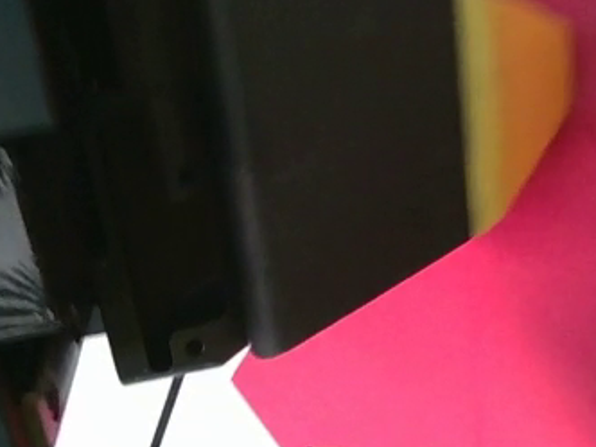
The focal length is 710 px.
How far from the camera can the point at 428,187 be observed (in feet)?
0.323

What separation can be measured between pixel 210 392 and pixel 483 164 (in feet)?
0.379

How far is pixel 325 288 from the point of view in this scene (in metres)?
0.099

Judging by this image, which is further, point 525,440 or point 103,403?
point 103,403

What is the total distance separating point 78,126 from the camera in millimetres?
91

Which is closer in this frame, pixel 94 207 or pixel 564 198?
pixel 94 207

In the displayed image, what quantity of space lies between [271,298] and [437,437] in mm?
65

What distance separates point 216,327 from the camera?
0.337ft

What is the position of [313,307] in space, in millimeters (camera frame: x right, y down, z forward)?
(2, 12, 99)

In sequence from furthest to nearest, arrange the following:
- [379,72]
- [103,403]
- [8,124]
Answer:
[103,403] → [379,72] → [8,124]

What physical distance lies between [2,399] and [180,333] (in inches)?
1.22

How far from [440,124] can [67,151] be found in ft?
0.160

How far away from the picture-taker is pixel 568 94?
124mm

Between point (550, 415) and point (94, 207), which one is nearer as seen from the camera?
point (94, 207)

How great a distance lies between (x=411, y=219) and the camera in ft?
0.326

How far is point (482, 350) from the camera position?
13.8cm

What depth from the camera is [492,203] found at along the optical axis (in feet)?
0.334

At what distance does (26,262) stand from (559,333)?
0.312ft

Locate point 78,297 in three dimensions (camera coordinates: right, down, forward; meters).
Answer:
(-0.026, 0.009, 0.084)

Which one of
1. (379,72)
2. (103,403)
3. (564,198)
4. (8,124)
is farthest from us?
(103,403)

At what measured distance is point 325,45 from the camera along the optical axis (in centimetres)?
9.0

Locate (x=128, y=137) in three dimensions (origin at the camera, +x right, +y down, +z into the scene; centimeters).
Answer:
(-2.2, -1.1, 9.4)
